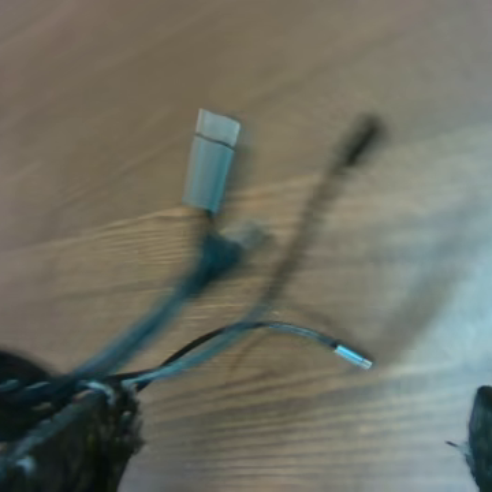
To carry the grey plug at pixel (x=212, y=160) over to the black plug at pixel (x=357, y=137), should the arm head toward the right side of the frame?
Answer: yes
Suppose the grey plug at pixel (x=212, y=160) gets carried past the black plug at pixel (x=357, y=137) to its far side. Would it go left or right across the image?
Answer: right
